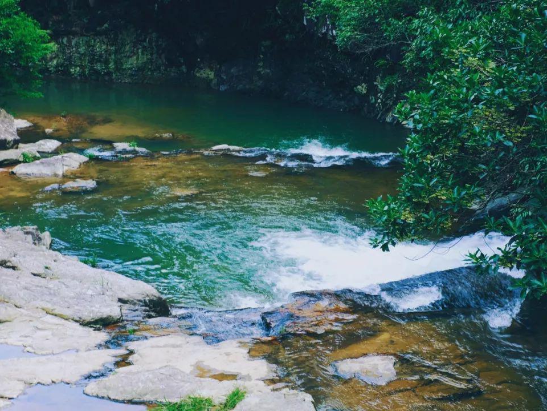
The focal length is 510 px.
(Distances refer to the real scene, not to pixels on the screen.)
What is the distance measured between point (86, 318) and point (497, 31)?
6512 mm

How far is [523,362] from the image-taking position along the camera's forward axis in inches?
262

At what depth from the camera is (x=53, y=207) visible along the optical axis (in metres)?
12.5

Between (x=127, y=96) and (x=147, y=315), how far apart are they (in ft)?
79.1

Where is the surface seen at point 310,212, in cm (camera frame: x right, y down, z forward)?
(93, 16, 1273)

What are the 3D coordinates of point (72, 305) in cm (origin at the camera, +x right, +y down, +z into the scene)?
(-286, 141, 715)

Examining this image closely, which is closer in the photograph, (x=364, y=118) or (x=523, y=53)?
(x=523, y=53)

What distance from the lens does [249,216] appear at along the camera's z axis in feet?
40.7

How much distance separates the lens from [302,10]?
86.5ft

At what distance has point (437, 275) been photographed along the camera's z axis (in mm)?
8891

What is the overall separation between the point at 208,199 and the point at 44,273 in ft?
19.8

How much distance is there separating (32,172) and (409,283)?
36.9ft

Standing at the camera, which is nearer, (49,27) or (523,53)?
(523,53)

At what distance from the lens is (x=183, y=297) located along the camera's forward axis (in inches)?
354

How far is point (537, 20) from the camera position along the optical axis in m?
5.09

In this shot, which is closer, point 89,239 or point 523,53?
point 523,53

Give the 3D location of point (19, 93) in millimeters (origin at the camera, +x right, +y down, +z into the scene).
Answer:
(-8817, -3870, 17497)

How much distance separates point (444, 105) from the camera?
5.75m

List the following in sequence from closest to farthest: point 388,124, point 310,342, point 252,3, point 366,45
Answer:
point 310,342 → point 366,45 → point 388,124 → point 252,3

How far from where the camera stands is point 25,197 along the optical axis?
13.0m

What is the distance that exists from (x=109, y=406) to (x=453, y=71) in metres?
5.78

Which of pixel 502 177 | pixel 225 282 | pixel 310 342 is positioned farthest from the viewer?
pixel 225 282

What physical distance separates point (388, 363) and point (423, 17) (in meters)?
9.81
